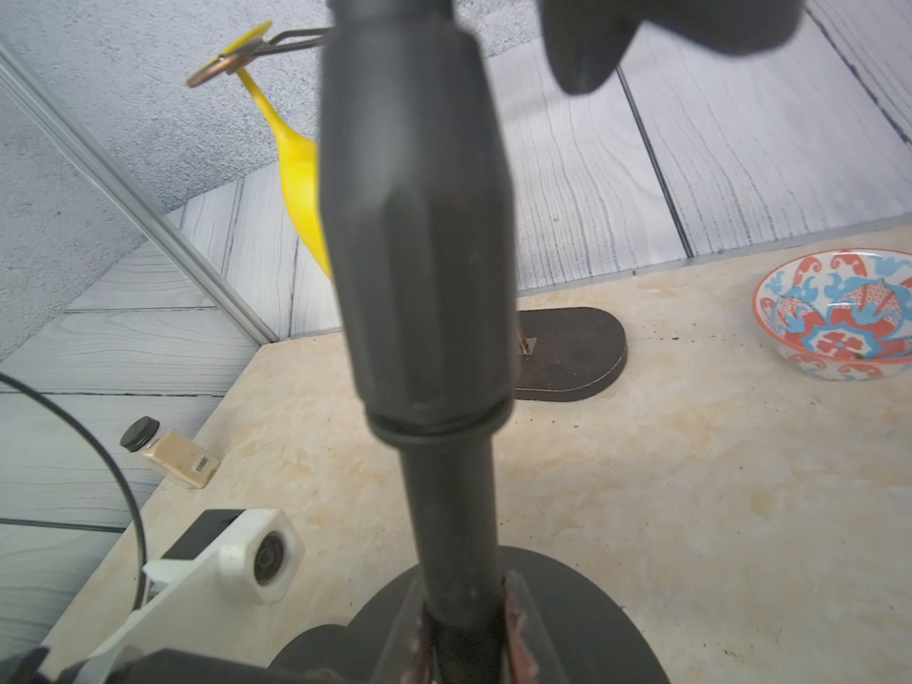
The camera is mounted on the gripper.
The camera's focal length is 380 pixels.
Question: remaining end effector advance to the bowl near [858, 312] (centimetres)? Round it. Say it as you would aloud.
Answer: Twenty-four centimetres

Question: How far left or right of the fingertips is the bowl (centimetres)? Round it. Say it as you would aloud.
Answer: Right: thirty-one centimetres

